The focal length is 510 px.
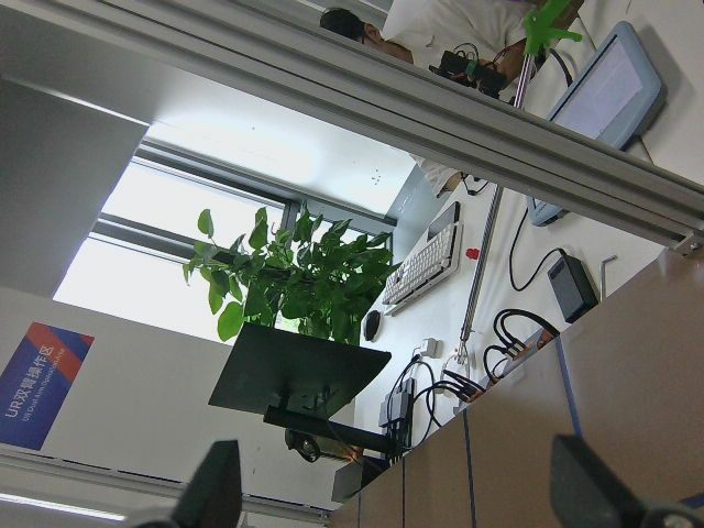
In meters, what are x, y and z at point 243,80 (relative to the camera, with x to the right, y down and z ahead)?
(-0.087, -0.144, 0.401)

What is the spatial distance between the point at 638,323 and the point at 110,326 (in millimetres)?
2657

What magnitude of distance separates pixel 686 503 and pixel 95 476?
1.219 metres

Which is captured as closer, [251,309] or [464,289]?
[464,289]

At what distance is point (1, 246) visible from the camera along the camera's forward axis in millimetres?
2801

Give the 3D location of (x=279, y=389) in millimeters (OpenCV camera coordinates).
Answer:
(-176, 298, 1210)

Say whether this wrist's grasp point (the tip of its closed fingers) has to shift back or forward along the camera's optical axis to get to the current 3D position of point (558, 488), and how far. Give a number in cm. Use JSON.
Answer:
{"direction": "back", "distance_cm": 2.0}

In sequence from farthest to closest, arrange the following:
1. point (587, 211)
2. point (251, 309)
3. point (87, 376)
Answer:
point (251, 309)
point (87, 376)
point (587, 211)

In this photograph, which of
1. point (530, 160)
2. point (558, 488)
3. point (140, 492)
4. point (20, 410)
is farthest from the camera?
point (20, 410)

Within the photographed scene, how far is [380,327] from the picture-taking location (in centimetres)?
163.6

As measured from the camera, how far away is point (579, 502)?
0.127 m

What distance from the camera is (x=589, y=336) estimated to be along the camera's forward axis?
0.617 meters

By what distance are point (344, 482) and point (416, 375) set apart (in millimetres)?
345

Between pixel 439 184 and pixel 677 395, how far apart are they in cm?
126.4

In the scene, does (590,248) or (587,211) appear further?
(590,248)

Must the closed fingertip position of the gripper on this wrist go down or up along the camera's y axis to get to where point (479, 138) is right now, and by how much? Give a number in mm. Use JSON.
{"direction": "up", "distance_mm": 162}

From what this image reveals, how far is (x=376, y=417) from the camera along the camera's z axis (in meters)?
1.421

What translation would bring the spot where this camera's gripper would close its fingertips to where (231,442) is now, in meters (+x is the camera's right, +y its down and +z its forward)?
(-0.046, -0.008, -0.018)

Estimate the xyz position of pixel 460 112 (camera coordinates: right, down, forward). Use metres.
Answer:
(0.085, -0.121, 0.410)

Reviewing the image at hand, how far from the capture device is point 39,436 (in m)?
2.250

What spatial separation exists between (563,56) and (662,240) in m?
0.667

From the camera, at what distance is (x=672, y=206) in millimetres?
466

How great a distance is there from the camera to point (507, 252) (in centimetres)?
101.3

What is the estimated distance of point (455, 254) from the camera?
1211 millimetres

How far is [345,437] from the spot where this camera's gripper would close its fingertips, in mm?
1107

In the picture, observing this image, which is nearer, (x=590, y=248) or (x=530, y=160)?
(x=530, y=160)

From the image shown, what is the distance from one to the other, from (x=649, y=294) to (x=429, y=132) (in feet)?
1.036
